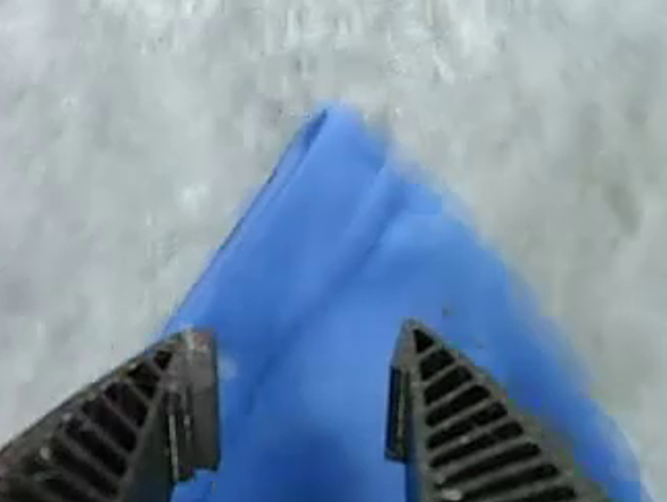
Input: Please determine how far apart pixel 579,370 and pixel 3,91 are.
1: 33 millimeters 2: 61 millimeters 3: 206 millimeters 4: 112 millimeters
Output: 4
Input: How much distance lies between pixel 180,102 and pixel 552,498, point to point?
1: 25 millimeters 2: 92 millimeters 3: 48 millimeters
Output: 2
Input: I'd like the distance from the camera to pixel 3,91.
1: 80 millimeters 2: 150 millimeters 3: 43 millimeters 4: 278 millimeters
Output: 2
